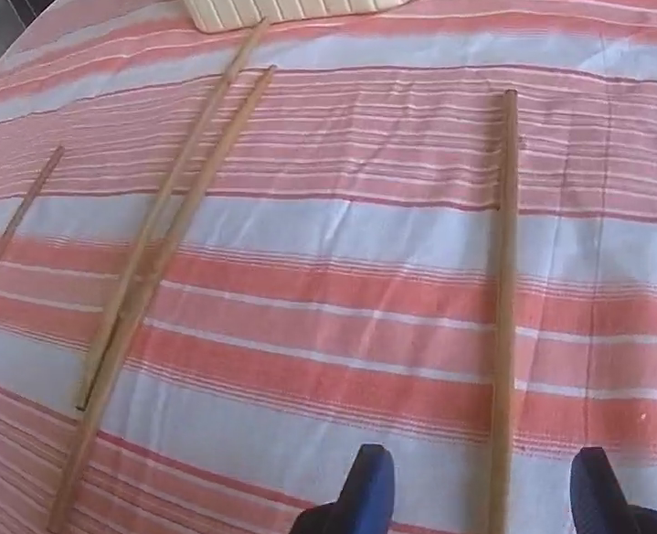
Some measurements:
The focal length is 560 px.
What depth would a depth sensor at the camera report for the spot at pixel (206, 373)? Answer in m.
0.192 m

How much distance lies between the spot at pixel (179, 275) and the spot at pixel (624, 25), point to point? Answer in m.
0.232 m

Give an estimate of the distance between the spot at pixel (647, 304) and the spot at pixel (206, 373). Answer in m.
0.148 m

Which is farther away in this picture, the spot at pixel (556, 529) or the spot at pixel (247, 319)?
The spot at pixel (247, 319)

